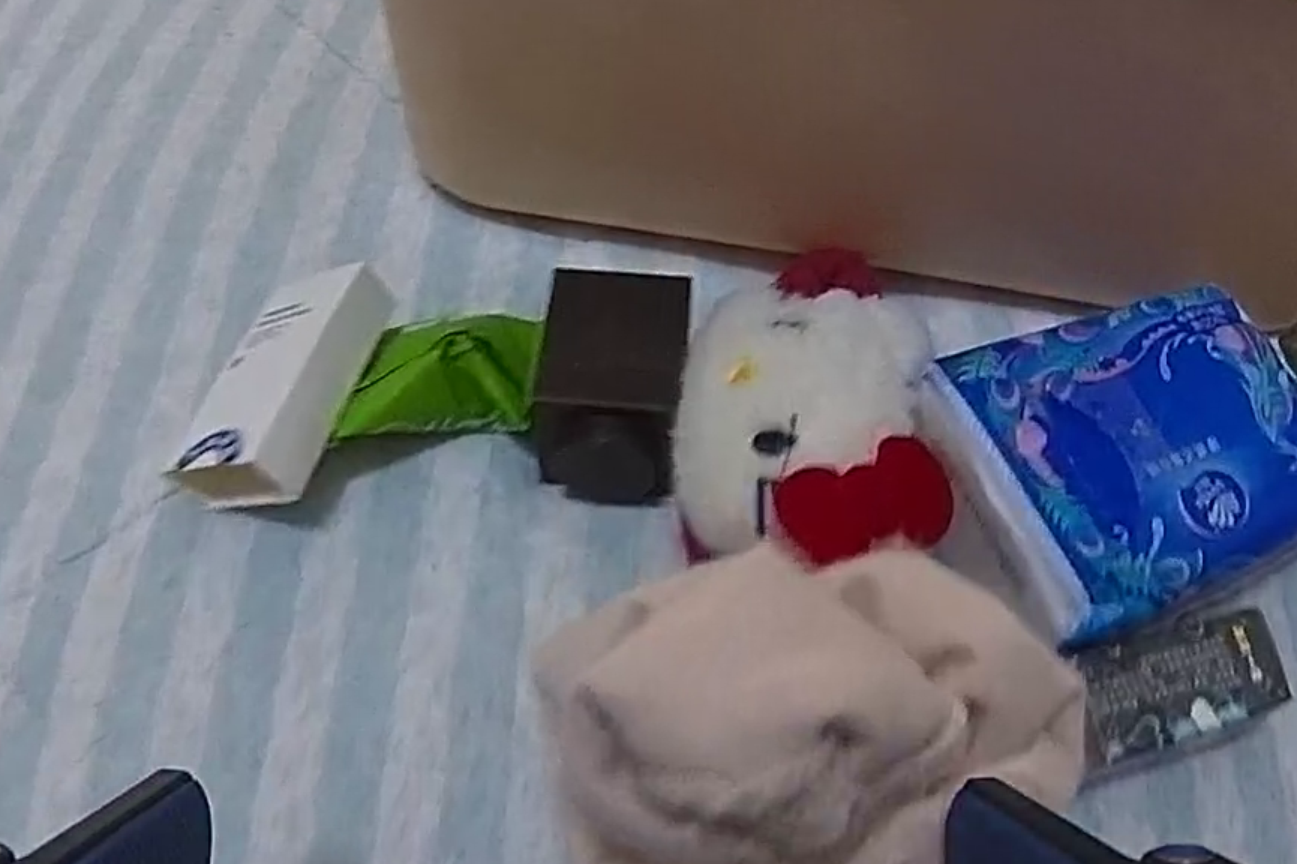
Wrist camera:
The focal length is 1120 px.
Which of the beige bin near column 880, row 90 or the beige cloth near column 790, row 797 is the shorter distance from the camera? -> The beige cloth.
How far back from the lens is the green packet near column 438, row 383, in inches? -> 9.8 inches.
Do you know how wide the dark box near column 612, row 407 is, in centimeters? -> 3.0 centimeters.
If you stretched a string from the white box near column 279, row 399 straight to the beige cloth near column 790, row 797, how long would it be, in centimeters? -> 14.1 centimeters.
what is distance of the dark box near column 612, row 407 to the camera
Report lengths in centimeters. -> 23.0 centimeters.
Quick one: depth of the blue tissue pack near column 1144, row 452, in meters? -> 0.216 meters.
